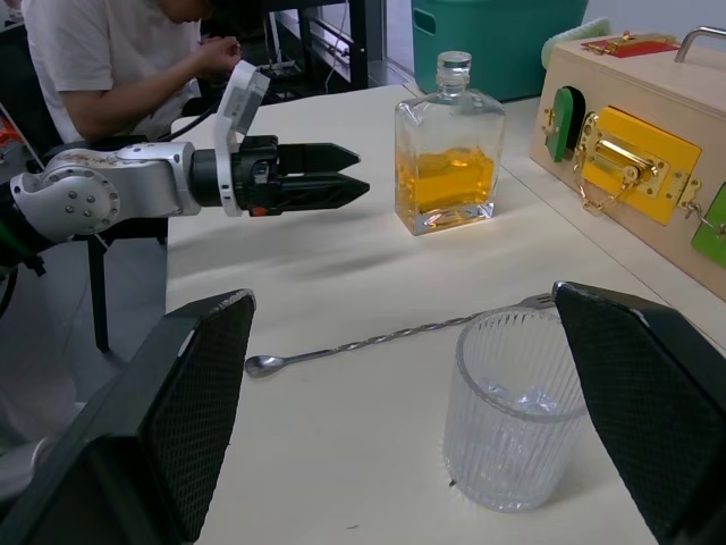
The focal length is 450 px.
The estimated distance from point (486, 105) to the seated person at (114, 58) is 34.1 inches.
Point (486, 105) appears at a camera distance of 15.4 inches.
From the viewpoint of this photo, point (197, 21) is 38.9 inches away.
Between point (464, 454) and the seated person at (114, 58), the greater distance from the camera belongs to the seated person at (114, 58).
The range from the camera to point (369, 460) is 10.6 inches.
Point (457, 102) has a depth from the camera of 15.4 inches.
From the lens, point (488, 124) is about 15.4 inches away.
